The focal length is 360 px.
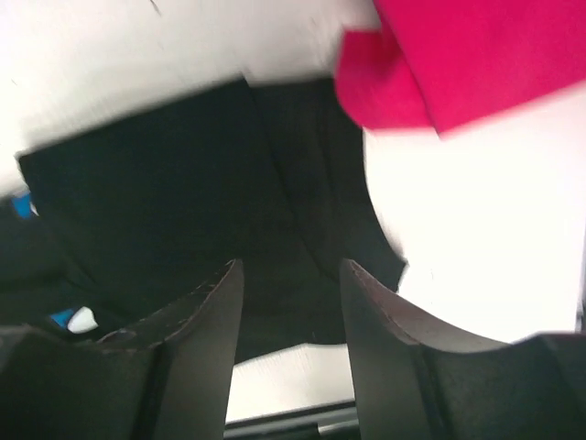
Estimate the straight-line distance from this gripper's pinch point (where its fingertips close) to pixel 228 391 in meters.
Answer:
0.055

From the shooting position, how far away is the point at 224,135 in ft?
0.850

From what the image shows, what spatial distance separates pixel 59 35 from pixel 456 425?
0.978ft

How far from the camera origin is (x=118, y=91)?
24.9 centimetres

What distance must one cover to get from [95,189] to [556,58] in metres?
0.311

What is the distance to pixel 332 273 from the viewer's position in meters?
0.314

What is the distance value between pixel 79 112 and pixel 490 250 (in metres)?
0.344

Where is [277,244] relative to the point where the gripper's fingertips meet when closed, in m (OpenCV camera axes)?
(-0.012, -0.001, 0.150)

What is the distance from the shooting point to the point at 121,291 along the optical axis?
0.320 meters

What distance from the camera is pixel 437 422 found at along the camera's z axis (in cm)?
5.5

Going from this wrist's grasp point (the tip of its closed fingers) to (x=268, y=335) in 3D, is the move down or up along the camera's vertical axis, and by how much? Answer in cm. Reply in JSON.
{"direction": "down", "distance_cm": 8.8}

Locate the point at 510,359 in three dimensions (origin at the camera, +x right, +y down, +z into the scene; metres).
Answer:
(0.023, 0.014, 0.037)

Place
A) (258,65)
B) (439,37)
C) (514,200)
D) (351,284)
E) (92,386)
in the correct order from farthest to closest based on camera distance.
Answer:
(514,200) > (258,65) > (439,37) > (351,284) > (92,386)

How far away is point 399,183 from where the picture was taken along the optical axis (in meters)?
0.280

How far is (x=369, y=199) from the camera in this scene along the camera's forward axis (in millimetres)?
283

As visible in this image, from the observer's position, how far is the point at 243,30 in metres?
0.234

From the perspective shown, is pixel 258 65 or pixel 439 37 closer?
pixel 439 37

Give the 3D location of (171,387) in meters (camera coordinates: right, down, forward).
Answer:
(-0.021, 0.027, 0.060)

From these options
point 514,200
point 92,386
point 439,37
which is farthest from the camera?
point 514,200

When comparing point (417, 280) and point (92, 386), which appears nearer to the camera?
point (92, 386)

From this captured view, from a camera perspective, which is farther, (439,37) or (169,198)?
(169,198)

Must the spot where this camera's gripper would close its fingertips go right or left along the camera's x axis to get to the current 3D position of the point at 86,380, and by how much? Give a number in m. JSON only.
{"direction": "left", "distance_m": 0.023}

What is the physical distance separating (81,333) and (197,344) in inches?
13.32

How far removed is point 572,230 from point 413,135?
168 millimetres

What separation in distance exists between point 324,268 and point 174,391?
25.4 centimetres

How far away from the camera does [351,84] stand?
214 millimetres

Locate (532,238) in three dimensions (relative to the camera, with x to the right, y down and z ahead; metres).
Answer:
(0.203, 0.012, 0.302)
